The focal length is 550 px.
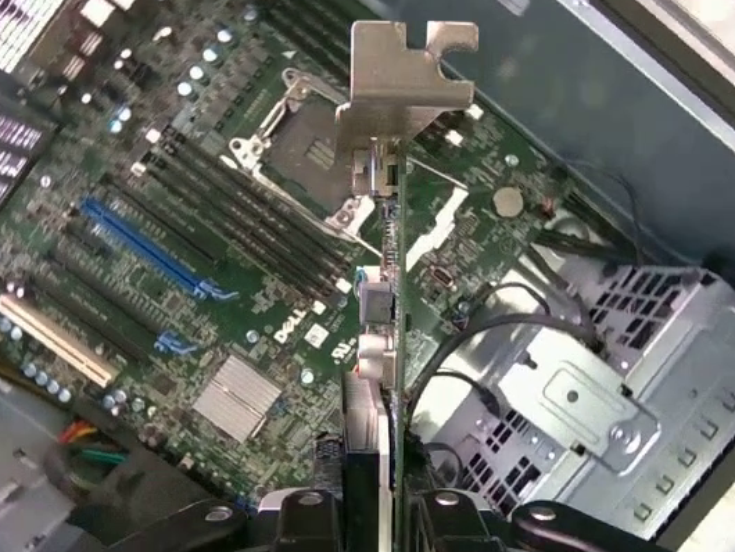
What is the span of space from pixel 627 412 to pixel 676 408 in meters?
0.027

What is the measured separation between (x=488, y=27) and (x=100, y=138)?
0.242 metres

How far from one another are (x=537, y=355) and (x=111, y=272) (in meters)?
0.264

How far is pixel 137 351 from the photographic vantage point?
0.345 metres

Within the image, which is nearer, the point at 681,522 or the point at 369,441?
the point at 369,441

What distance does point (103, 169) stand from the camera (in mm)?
343

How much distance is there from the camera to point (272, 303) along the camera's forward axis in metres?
0.354

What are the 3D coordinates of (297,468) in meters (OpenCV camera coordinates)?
(-0.047, 0.129, 0.359)

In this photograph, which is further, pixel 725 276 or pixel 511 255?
pixel 511 255

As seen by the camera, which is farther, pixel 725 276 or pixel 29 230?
pixel 29 230

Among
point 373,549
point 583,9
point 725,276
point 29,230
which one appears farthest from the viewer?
point 29,230

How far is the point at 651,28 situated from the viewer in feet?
0.699

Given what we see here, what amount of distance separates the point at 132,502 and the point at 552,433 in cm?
22.4

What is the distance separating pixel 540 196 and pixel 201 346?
242 mm

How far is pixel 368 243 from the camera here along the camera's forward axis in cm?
35.5

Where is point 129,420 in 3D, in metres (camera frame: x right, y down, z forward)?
(-0.157, 0.096, 0.349)

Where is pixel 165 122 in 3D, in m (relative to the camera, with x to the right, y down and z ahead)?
(-0.127, -0.096, 0.340)

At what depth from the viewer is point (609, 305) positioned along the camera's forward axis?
1.179 feet

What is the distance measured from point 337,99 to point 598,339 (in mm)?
213

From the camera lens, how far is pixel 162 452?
0.351 m

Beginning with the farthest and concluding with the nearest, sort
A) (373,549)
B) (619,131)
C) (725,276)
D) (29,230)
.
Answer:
1. (29,230)
2. (725,276)
3. (619,131)
4. (373,549)

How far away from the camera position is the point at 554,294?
1.253 feet

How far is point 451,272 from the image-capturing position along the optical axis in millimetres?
361
